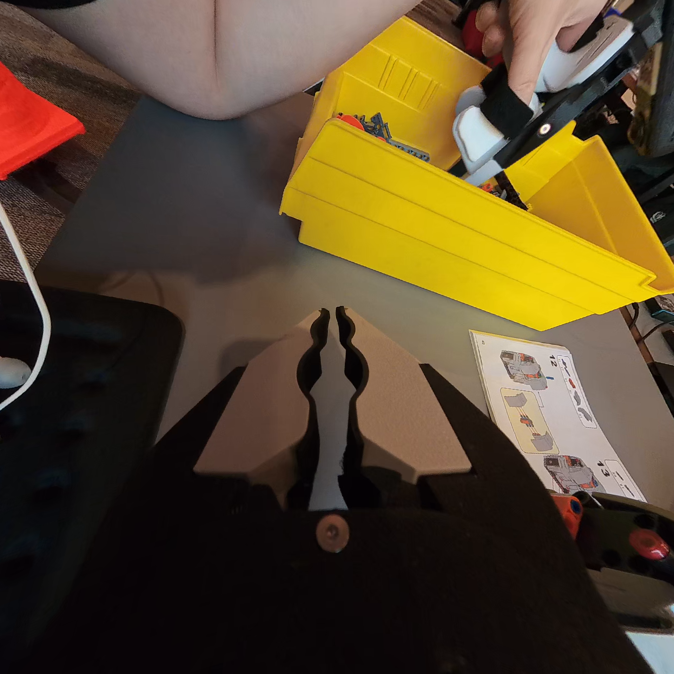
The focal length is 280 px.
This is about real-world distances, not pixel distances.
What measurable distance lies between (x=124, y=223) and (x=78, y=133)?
1.172 meters

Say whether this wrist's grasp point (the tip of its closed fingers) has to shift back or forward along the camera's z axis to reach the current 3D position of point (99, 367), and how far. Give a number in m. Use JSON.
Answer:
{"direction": "back", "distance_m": 0.019}

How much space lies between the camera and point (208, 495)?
0.060 meters

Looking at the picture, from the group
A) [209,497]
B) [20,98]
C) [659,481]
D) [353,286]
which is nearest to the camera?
[209,497]

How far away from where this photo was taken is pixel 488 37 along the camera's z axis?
215mm

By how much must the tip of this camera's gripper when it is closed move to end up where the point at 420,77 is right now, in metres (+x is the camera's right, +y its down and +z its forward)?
(0.084, -0.243, 0.126)

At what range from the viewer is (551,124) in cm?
21.2

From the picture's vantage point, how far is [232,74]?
0.673 feet

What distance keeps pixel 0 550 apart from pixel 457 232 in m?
0.266

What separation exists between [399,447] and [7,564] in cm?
14.4

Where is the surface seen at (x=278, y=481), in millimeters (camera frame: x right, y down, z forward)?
(-14, 35, 69)

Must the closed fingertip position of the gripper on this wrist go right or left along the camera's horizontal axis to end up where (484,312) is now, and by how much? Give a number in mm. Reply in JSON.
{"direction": "right", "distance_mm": 147}

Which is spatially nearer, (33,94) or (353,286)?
(353,286)

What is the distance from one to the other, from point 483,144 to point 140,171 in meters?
0.278

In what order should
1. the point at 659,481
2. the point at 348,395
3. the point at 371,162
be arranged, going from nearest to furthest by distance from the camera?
the point at 371,162 → the point at 348,395 → the point at 659,481

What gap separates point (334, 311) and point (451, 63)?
0.883 feet

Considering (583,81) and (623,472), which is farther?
(623,472)

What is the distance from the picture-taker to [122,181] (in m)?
0.202

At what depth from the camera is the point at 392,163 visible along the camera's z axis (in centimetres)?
15.7

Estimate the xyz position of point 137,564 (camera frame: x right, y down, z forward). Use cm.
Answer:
(-3.5, 4.0, 5.0)

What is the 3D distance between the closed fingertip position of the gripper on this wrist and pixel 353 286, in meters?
0.088

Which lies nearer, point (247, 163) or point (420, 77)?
point (247, 163)

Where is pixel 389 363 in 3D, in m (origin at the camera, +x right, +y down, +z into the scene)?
(0.018, 0.009, 0.097)

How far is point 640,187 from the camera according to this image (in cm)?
168.9

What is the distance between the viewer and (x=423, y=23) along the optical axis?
9.883ft

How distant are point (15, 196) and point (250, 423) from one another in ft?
4.338

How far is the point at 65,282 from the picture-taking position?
16.2cm
